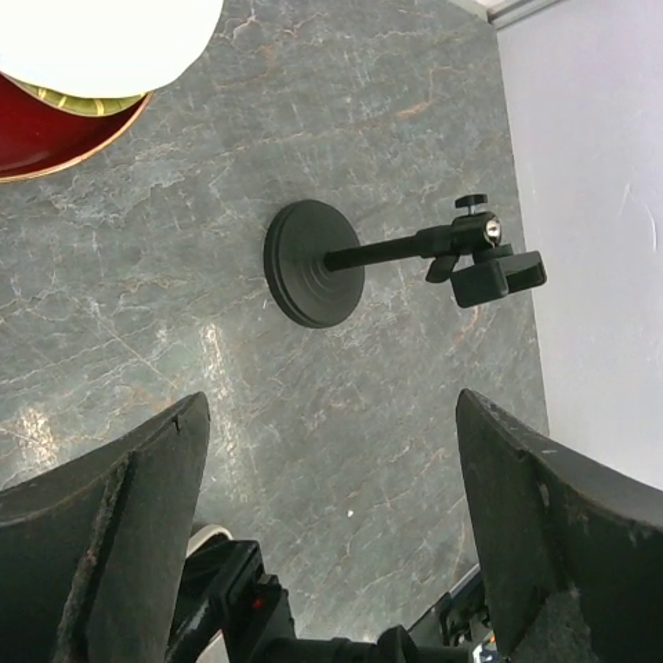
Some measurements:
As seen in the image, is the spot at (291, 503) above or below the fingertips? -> Below
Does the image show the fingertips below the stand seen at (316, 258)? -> Yes
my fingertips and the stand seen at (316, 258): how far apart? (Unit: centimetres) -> Roughly 32.5 centimetres
